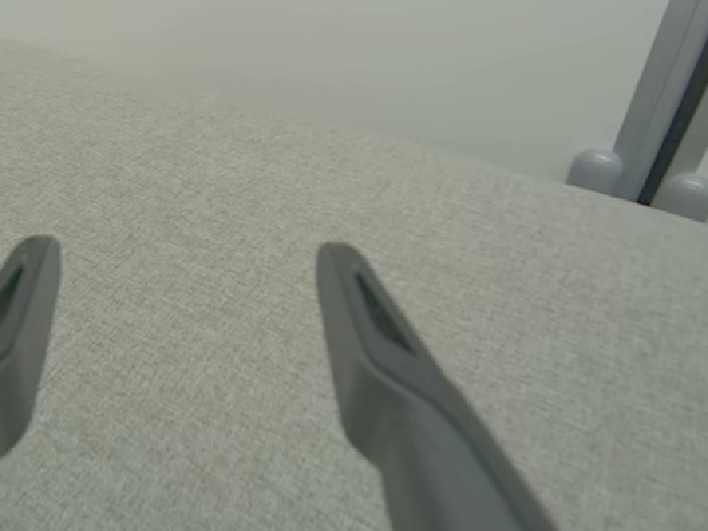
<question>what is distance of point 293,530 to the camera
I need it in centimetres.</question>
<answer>Its depth is about 19 cm.</answer>
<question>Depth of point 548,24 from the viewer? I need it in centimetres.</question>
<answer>Roughly 59 cm from the viewpoint.</answer>
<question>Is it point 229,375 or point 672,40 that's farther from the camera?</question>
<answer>point 672,40</answer>
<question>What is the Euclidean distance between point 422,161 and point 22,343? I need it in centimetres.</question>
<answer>Looks like 32 cm.</answer>
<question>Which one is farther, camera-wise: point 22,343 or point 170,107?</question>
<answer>I'd go with point 170,107.</answer>
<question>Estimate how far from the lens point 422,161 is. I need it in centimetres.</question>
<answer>I'd say 38 cm.</answer>
